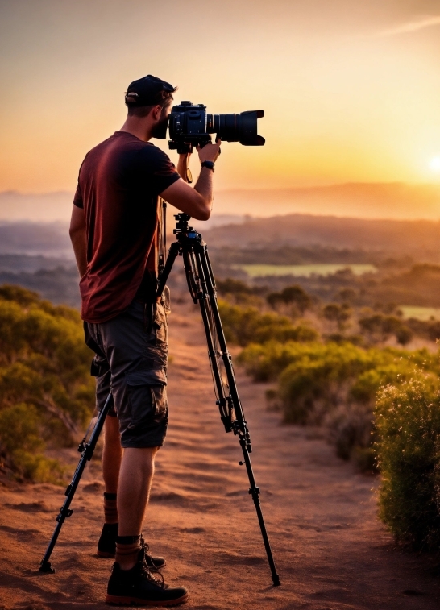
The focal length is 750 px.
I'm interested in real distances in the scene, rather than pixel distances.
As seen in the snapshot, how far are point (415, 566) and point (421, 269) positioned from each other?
154 ft

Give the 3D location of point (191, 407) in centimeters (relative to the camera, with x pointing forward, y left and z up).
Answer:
(1116, 43, -152)

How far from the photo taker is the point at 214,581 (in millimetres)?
3867

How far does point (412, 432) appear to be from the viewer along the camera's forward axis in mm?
4510

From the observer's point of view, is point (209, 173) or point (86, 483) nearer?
point (209, 173)

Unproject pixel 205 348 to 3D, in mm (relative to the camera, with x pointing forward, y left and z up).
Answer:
(18060, 339, -1047)

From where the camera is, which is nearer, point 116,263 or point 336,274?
point 116,263

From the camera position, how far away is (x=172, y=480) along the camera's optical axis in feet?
22.8

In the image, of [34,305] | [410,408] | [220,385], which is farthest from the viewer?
[34,305]

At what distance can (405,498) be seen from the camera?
4430 millimetres

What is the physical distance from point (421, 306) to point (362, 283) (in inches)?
373

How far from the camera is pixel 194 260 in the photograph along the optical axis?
12.6 feet

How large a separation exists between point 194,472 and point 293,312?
24600mm

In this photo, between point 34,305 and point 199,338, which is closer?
point 34,305

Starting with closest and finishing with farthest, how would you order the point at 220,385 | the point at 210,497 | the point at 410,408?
1. the point at 220,385
2. the point at 410,408
3. the point at 210,497

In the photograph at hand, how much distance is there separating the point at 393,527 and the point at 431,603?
84 cm

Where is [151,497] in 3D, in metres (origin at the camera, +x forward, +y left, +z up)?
(6.15, 0.57, -1.58)

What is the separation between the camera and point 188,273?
12.6ft

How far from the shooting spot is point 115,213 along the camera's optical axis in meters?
3.45

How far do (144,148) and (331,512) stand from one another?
3.83m

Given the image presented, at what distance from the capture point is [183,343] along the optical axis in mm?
19033

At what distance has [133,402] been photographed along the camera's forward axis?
11.1 feet

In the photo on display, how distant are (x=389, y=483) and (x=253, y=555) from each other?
95 cm
